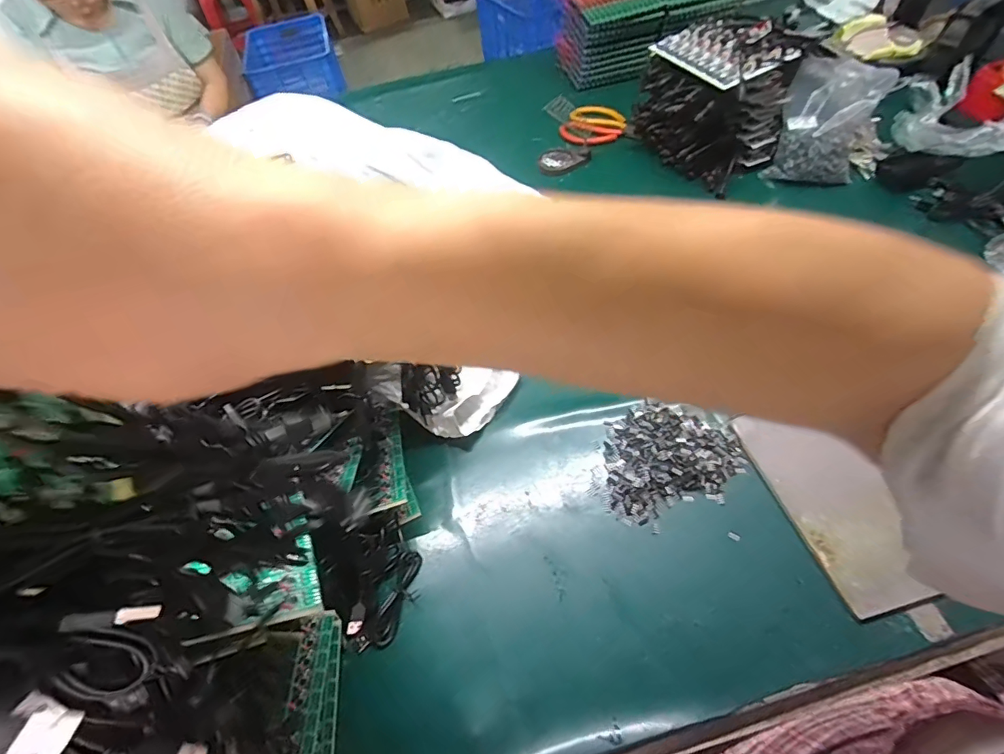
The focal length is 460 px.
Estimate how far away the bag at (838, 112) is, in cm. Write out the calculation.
Opposite edges: (851, 58), (811, 184)
Real size ≈ 17.0 cm
Apparent size = √((851 - 811)² + (184 - 58)²) = 132 px
Depth = focal length × real size / apparent size = 460 × 17.0 / 132 = 59.2 cm
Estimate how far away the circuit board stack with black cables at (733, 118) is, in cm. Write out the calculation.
Opposite edges: (771, 19), (710, 193)
Real size ≈ 25.3 cm
Apparent size = √((771 - 710)² + (193 - 19)²) = 184 px
Depth = focal length × real size / apparent size = 460 × 25.3 / 184 = 63.2 cm
